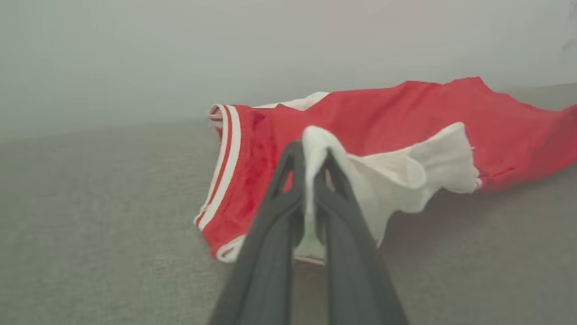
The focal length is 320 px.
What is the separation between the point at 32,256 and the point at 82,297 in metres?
0.060

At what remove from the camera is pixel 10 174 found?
32.4 cm

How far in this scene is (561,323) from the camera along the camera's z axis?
0.191 m

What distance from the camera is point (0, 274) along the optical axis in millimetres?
236

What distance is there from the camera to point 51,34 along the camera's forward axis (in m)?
0.461

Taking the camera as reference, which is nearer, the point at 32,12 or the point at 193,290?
the point at 193,290

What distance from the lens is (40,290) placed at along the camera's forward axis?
225 millimetres

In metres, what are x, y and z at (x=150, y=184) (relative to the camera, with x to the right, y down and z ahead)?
(-0.121, 0.018, 0.300)

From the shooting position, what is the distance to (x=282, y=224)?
0.075 metres

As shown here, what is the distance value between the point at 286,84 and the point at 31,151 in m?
0.361

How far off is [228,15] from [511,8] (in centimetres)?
52.7

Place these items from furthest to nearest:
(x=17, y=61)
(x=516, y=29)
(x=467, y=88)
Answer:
(x=516, y=29)
(x=17, y=61)
(x=467, y=88)

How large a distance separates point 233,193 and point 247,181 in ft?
0.054

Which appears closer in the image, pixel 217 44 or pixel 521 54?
pixel 217 44

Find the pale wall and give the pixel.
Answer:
(296, 0)

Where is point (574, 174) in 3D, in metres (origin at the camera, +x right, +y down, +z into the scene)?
(0.288, 0.015, 0.291)

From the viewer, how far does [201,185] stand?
29.6cm

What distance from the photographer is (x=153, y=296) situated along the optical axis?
218mm
